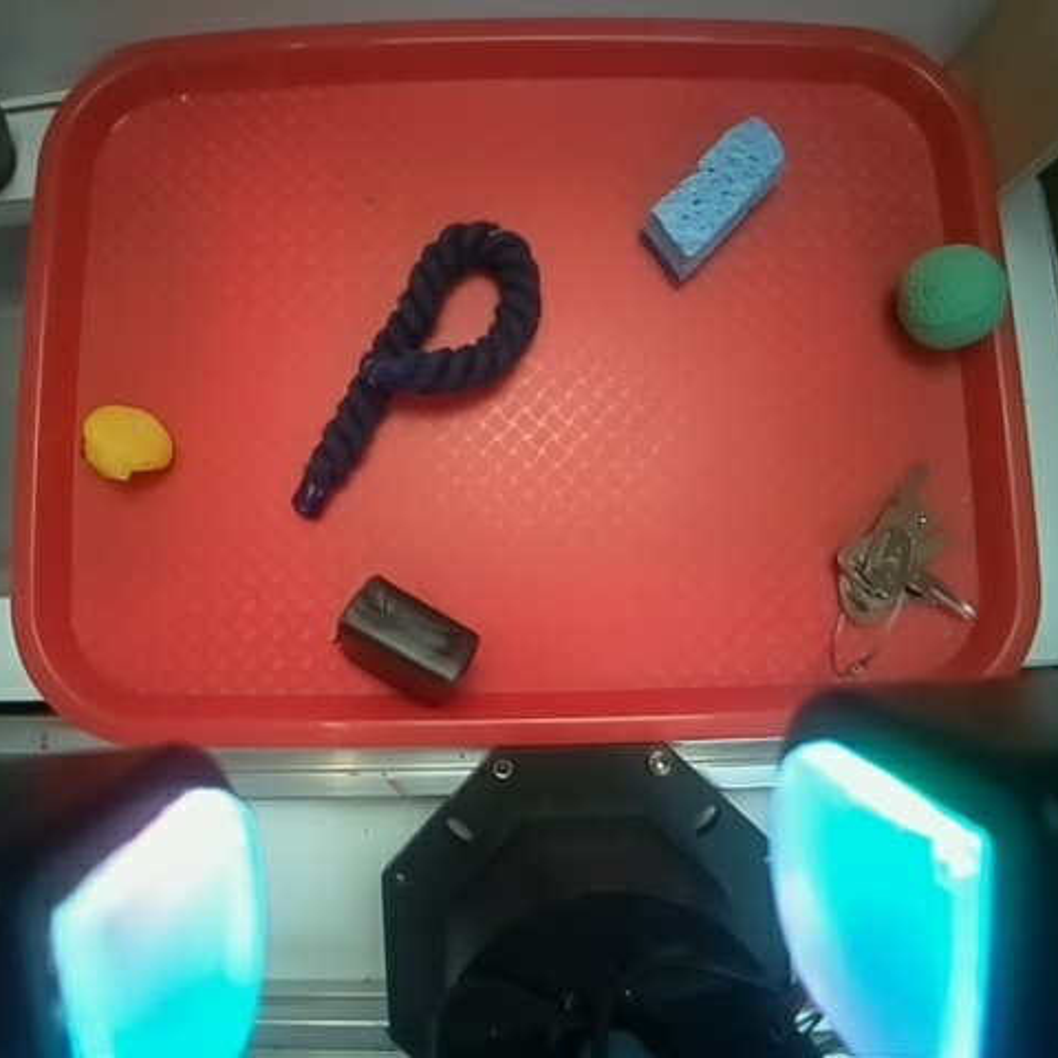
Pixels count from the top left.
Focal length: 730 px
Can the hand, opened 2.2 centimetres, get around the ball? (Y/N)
N
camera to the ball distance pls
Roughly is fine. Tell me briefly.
About 27 centimetres.
